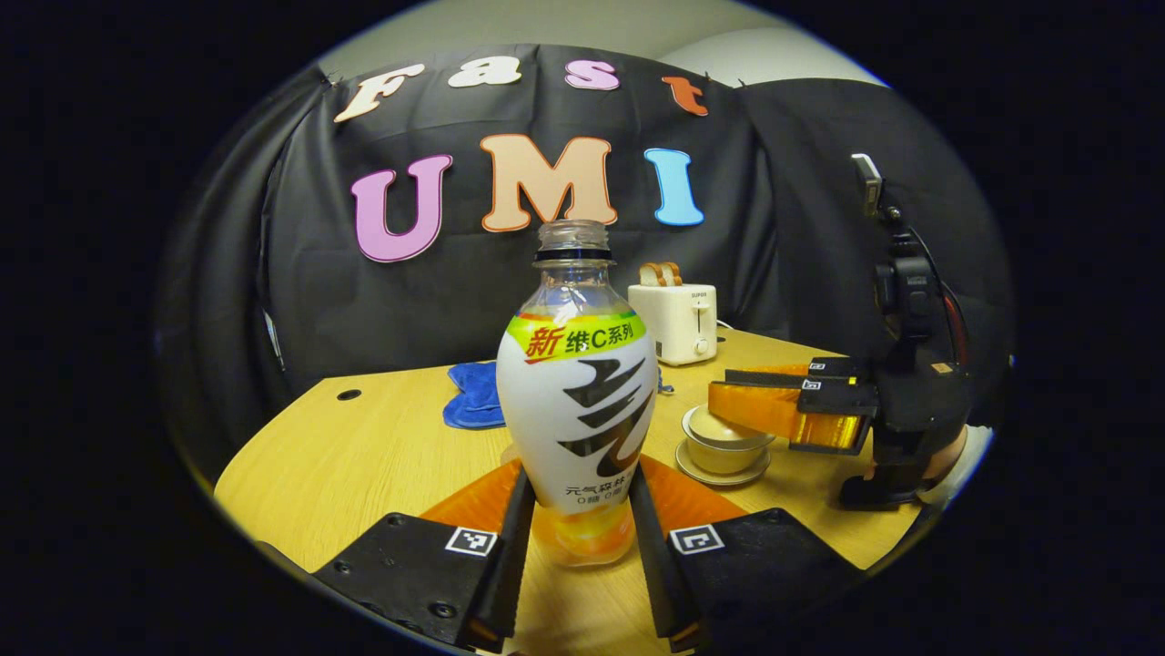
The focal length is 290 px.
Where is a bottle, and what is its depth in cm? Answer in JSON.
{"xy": [576, 353], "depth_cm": 8.0}
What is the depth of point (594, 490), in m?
0.10
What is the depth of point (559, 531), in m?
0.11
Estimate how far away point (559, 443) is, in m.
0.09
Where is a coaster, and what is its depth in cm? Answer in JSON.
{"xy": [717, 479], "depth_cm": 19.8}
